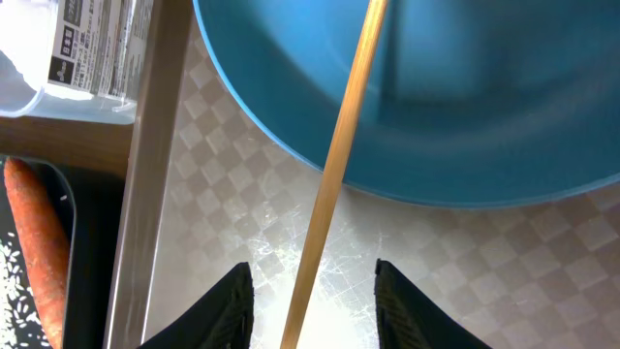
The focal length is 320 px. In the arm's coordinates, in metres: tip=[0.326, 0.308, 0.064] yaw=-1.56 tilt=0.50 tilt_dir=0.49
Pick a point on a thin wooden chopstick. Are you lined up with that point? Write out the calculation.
Thin wooden chopstick: at (327, 193)
Going straight down, the gripper lands at: (340, 241)
Error right in the picture ≈ 0.004 m
Error up in the picture ≈ 0.029 m
Picture right, in the arm's axes = (cos(yaw), sin(yaw)) = (cos(-1.56), sin(-1.56)) = (0.011, -1.000)
Picture up, in the arm's axes = (-sin(yaw), cos(yaw)) = (1.000, 0.011)
Move = error right × picture right + error up × picture up = 0.004 × (0.011, -1.000) + 0.029 × (1.000, 0.011) = (0.029, -0.004) m
New position = tip + move = (0.326, 0.308) + (0.029, -0.004) = (0.355, 0.304) m
Length of the move = √(0.029² + (-0.004)²) = 0.029 m
Lined up (within 0.02 m)? 0.029 ≥ 0.02, so no
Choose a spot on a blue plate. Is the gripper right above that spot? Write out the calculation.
Blue plate: at (489, 126)
Going straight down, the gripper lands at: (340, 241)
Error right in the picture ≈ 0.068 m
Error up in the picture ≈ 0.057 m
Picture right, in the arm's axes = (cos(yaw), sin(yaw)) = (cos(-1.56), sin(-1.56)) = (0.011, -1.000)
Picture up, in the arm's axes = (-sin(yaw), cos(yaw)) = (1.000, 0.011)
Move = error right × picture right + error up × picture up = 0.068 × (0.011, -1.000) + 0.057 × (1.000, 0.011) = (0.058, -0.067) m
New position = tip + move = (0.326, 0.308) + (0.058, -0.067) = (0.384, 0.241) m
Length of the move = √(0.058² + (-0.067)²) = 0.089 m
Lined up (within 0.02 m)? 0.089 ≥ 0.02, so no
